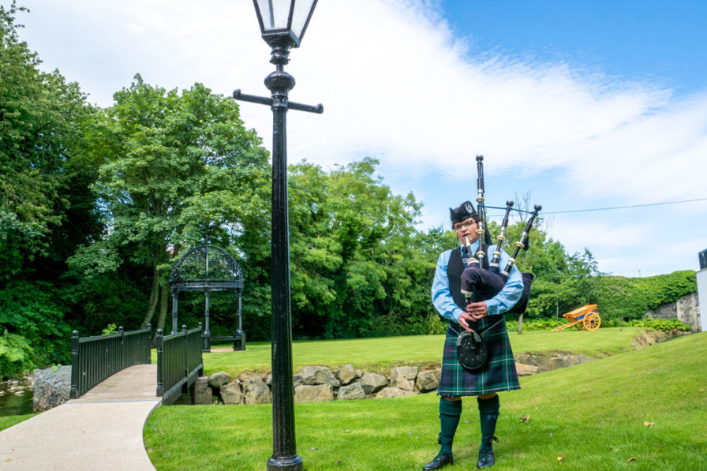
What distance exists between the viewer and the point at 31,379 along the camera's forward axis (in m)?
17.3

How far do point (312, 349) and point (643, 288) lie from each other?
2291 cm

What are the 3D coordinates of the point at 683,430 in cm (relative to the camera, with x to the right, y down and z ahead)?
(290, 171, 450)

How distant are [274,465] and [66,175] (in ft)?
70.8

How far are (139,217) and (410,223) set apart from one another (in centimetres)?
1761

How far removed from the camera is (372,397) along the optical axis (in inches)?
472

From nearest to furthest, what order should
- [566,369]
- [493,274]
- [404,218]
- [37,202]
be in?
1. [493,274]
2. [566,369]
3. [37,202]
4. [404,218]

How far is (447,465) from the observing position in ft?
14.0

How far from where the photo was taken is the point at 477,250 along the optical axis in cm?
421

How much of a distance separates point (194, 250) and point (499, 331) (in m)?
15.1

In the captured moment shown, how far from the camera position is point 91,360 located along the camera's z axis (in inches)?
373

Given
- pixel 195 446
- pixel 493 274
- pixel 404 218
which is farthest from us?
pixel 404 218

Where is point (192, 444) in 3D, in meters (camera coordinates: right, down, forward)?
(-1.75, 2.28, 5.66)

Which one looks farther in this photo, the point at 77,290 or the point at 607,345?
the point at 77,290

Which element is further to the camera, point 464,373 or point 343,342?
point 343,342

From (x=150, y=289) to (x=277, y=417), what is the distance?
23512mm

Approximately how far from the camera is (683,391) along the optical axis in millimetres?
5633

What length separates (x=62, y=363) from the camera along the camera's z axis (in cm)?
2062

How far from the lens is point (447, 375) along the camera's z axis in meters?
4.15

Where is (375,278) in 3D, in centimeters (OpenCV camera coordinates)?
(125, 237, 2861)

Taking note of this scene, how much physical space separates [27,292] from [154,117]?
8.69 meters

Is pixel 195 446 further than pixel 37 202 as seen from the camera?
No

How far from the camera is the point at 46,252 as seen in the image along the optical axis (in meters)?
19.9
